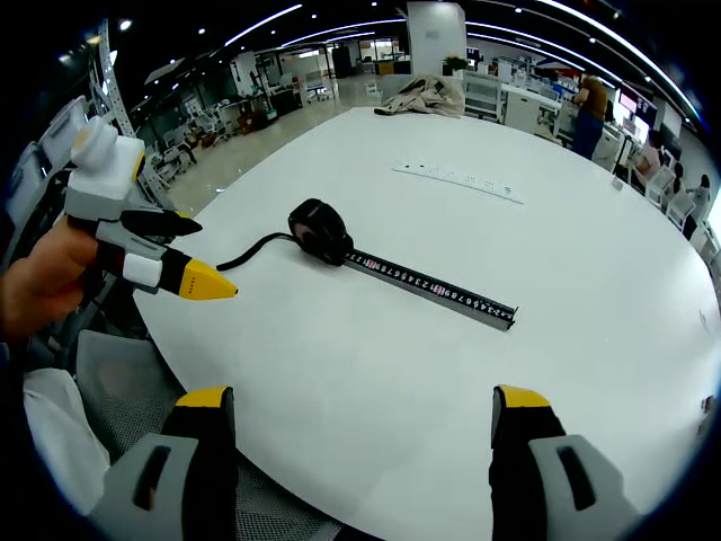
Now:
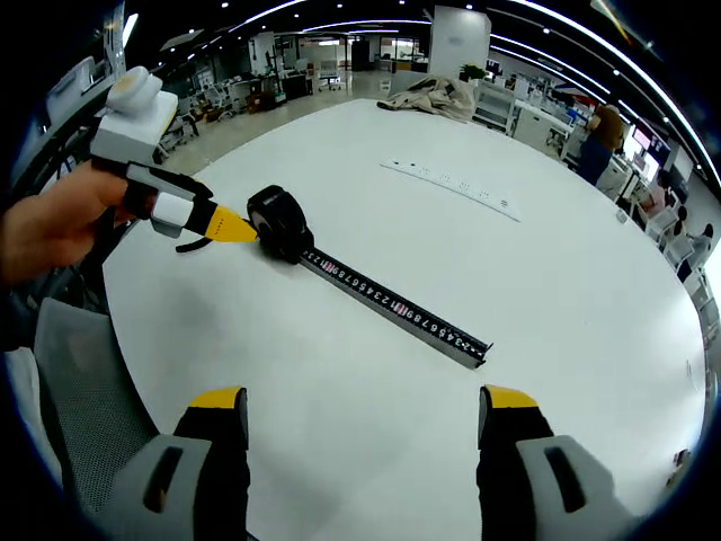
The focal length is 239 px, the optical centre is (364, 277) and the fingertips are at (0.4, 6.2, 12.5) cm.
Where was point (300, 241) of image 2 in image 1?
[343, 245]
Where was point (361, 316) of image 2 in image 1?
[402, 302]
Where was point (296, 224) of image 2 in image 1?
[338, 230]
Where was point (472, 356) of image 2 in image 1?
[503, 320]
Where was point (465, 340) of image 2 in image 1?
[496, 308]
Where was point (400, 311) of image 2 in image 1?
[439, 292]
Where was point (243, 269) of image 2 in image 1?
[292, 277]
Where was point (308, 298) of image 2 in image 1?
[355, 294]
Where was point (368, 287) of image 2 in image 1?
[409, 276]
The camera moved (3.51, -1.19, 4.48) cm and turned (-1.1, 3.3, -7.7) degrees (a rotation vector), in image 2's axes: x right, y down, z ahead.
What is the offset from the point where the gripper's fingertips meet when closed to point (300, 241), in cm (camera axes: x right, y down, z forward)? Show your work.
In image 1: (343, 245)
Lens distortion: small
Corrected for the turn = (343, 245) rotated by (1.1, -3.3, 7.7) degrees = (334, 237)
Disparity in x = 334 - 300 = 34 px
Pixels from centre = 334 - 364 = -30 px
Depth = (focal length * move right - pixels from centre * move ahead) / disparity = (239 * 3.51 - (-30) * 4.48) / 34 = (838.89 - (-134.4)) / 34 = 973.29 / 34 = 28.6 cm
Right of the camera ~ -8.0 cm
Down from the camera ~ -4.5 cm
Offset = (right, down, depth) - fingertips = (-8.0, -4.5, 28.6) - (0.4, 6.2, 12.5) = (-8.4, -10.7, 16.1) cm
Is that point where the fingertips would close? no
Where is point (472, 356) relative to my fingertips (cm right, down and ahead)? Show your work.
In image 1: (503, 320)
Lens distortion: noticeable, but triangulation still works here
Corrected for the turn = (503, 320) rotated by (1.1, -3.3, 7.7) degrees = (478, 331)
Disparity in y = 331 - 356 = -25 px
Pixels from centre = 331 - 277 = 54 px
Depth = (focal length * move down - pixels from centre * move ahead) / disparity = (239 * (-1.19) - 54 * 4.48) / (-25) = (-284.41 - 241.92) / (-25) = -526.33 / (-25) = 21.1 cm
Right of the camera ~ 10.7 cm
Down from the camera ~ 7.8 cm
Offset = (right, down, depth) - fingertips = (10.7, 7.8, 21.1) - (0.4, 6.2, 12.5) = (10.3, 1.6, 8.6) cm
Is that point where the fingertips would close? no
